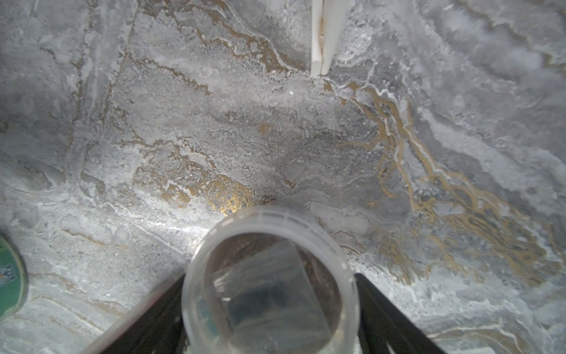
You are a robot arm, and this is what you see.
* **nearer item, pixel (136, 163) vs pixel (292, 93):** Pixel (292, 93).
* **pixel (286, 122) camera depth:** 13.3 cm.
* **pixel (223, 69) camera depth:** 13.8 cm.
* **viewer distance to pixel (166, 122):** 14.8 cm.
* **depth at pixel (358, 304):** 8.5 cm.
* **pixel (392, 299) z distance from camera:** 12.9 cm.
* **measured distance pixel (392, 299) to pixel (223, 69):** 18.3 cm.
